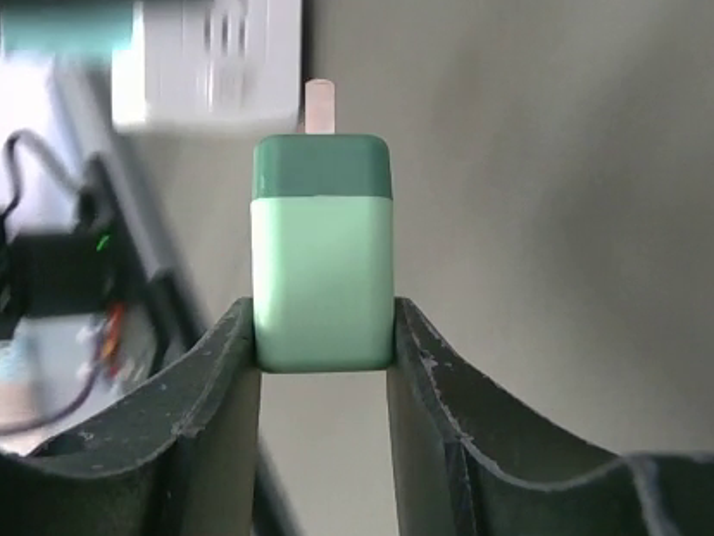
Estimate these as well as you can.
**Question:** Looking from the camera, how much further away is point (x=414, y=147) than point (x=621, y=280)?
**Answer:** Point (x=414, y=147) is 5.6 centimeters farther back.

**Question:** Point (x=138, y=264) and point (x=2, y=109): how much farther off is the second one?
**Answer:** Something like 23.9 centimeters.

**Question:** Depth estimate for point (x=478, y=419), please.
**Answer:** Its depth is about 8.5 centimeters.

**Question:** What distance is point (x=280, y=426) from the camera at?
**Answer:** Roughly 29.6 centimeters from the viewpoint.

**Question:** Estimate how far from the lens point (x=490, y=409) is.
**Answer:** Estimated at 8.9 centimeters.

